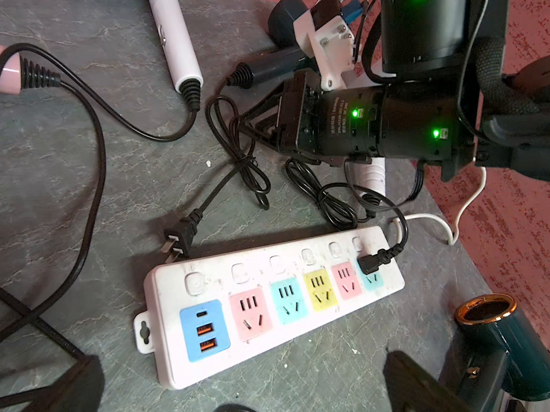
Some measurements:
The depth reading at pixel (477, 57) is 18.9 cm.
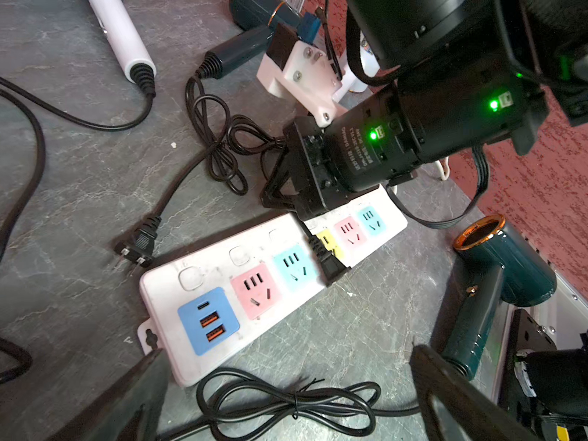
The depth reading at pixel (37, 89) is 23.0 cm.
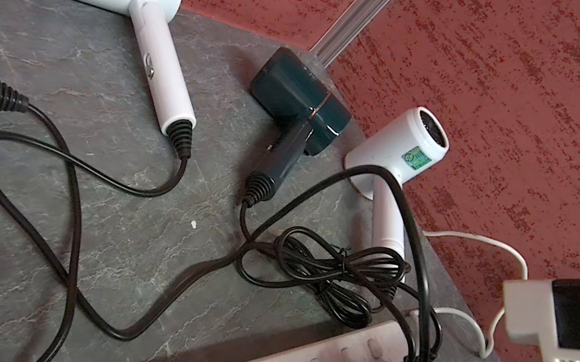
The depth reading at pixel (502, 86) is 68.0 cm.
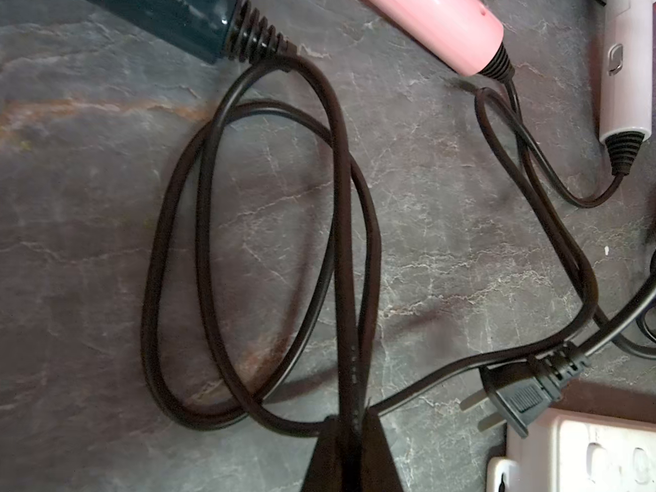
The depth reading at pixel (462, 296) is 18.4 cm.
